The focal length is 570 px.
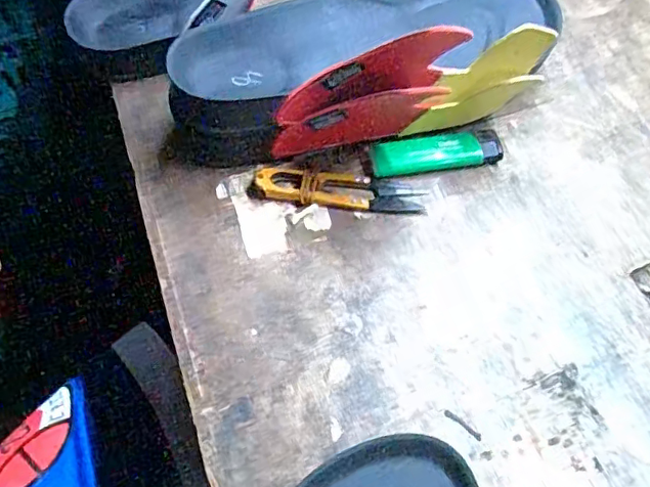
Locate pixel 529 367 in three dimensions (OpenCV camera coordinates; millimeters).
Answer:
(104, 63, 290)

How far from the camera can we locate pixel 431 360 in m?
0.292

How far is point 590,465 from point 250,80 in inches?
10.70

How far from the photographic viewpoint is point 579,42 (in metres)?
0.408

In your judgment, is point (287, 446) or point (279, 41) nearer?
point (287, 446)

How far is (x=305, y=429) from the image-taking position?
0.903ft

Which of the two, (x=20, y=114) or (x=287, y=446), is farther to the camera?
(x=20, y=114)

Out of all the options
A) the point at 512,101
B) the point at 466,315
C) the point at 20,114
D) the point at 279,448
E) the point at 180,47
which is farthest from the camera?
the point at 20,114

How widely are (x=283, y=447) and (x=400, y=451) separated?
0.058m

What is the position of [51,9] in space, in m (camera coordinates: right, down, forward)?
(-0.285, -0.244, 0.595)

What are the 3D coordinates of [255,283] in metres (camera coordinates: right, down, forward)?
(-0.039, 0.022, 0.316)

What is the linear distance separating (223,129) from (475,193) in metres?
0.155

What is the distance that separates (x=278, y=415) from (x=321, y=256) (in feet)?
0.302

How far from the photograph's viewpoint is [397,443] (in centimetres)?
24.8

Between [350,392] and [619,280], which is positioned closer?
[350,392]

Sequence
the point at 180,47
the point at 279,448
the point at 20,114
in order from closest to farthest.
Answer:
1. the point at 279,448
2. the point at 180,47
3. the point at 20,114

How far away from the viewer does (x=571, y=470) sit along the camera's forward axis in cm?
26.4

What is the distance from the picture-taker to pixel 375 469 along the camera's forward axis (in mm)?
247

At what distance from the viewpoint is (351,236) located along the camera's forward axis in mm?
332

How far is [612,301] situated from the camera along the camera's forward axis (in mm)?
306

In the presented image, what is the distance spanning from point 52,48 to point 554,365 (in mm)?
612

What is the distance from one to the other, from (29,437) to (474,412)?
1.050 ft

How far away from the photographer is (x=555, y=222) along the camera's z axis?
334 mm
